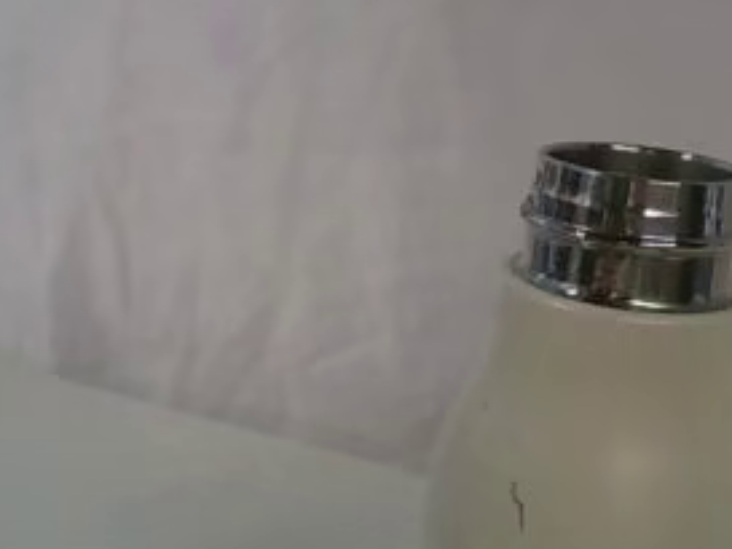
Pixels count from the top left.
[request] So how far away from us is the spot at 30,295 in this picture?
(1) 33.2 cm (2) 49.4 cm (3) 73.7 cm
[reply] 3
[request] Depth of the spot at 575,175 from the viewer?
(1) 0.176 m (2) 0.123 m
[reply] 1
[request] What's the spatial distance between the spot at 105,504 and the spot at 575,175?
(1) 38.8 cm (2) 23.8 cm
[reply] 1
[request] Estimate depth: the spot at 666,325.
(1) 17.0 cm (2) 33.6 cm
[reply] 1
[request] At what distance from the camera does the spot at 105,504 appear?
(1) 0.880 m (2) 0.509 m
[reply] 2
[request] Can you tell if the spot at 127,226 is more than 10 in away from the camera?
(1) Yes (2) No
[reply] 1
